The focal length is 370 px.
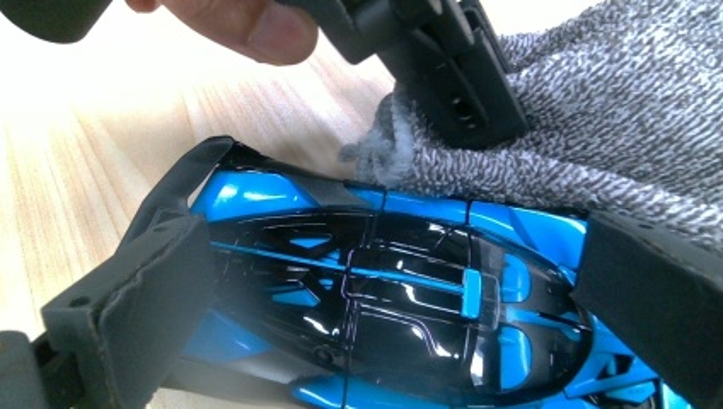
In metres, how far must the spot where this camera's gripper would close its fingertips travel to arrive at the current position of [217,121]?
0.094

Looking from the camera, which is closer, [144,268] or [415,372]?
[144,268]

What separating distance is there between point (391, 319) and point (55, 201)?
141 millimetres

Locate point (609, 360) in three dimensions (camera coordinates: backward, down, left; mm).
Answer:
(-89, 38, -60)

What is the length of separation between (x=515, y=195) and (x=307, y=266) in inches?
2.47

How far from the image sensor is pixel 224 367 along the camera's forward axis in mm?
85

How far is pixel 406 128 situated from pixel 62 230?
5.18 inches

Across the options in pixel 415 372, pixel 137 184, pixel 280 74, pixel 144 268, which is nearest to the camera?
pixel 144 268

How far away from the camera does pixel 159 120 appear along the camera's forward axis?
16.1 centimetres

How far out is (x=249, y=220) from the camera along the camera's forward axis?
103mm

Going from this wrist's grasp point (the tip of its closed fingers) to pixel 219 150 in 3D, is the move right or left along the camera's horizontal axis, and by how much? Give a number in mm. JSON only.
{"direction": "left", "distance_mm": 51}

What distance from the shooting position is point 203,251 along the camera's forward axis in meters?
0.075

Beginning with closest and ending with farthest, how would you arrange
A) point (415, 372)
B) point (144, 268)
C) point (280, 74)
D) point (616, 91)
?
point (144, 268) < point (415, 372) < point (616, 91) < point (280, 74)

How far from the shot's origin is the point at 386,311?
85mm

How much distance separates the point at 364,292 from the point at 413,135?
4.6 centimetres

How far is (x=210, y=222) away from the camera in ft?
0.342

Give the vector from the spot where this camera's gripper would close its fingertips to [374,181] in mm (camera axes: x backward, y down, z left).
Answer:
(-3, -13, 5)

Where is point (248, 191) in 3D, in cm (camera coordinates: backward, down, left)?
(-10.6, -0.3, 3.2)

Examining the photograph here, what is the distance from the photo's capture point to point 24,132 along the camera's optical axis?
16.1 cm

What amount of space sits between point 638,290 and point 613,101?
0.216 ft

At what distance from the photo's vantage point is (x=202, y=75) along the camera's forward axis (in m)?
0.174

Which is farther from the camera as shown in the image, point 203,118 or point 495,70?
point 203,118

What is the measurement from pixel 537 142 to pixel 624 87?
28mm

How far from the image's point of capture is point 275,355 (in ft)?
0.282

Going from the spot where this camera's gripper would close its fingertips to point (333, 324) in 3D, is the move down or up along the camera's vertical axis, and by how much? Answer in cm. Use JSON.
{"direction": "down", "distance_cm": 2.1}

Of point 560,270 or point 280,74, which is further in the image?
point 280,74

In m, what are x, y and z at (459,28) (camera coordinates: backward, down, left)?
(-0.081, -0.038, -0.022)
